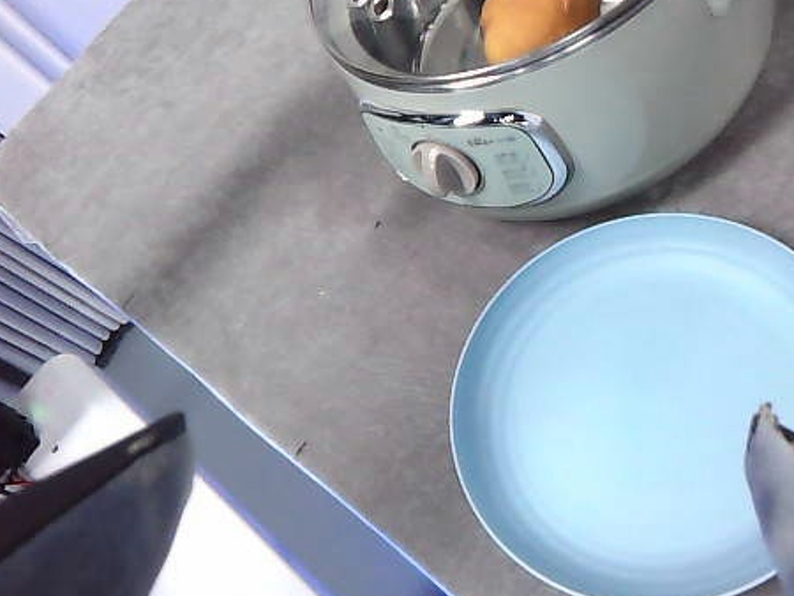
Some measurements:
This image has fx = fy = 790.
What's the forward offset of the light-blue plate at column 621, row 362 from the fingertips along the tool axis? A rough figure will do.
10 inches.
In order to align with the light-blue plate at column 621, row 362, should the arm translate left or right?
Right.
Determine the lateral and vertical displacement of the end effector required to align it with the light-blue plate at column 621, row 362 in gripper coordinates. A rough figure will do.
3 inches right / 5 inches down.
